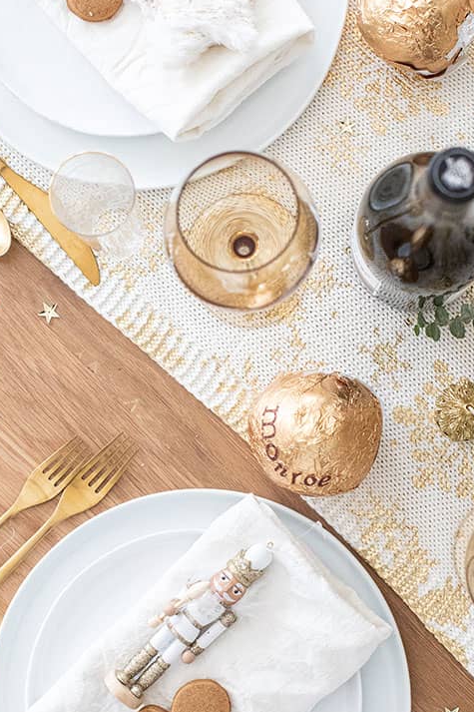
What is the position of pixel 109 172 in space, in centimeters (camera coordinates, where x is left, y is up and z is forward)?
(12, 17, 91)

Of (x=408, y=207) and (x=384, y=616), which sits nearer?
(x=408, y=207)

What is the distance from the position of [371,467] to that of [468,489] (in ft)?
0.31

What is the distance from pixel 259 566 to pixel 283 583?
0.04 meters

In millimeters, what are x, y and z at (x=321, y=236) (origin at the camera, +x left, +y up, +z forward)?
(-80, 113, 927)

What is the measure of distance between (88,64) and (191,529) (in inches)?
17.5

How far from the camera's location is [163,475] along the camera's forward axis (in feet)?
3.10

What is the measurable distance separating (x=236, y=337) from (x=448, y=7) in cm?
35

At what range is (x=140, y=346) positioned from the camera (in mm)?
938

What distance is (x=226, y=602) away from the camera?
86cm

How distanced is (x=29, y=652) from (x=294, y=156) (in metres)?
0.53

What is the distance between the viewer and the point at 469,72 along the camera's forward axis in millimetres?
920

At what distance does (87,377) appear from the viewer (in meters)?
0.95

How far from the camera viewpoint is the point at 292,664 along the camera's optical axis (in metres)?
0.87

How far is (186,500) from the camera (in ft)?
3.03

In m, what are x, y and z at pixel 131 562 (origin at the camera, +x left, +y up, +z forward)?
(0.10, -0.19, 0.92)

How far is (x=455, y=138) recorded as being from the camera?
0.92m

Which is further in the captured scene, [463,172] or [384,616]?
[384,616]

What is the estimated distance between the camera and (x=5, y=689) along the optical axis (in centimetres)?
92

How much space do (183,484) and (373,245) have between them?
0.30 metres

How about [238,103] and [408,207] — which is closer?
[408,207]
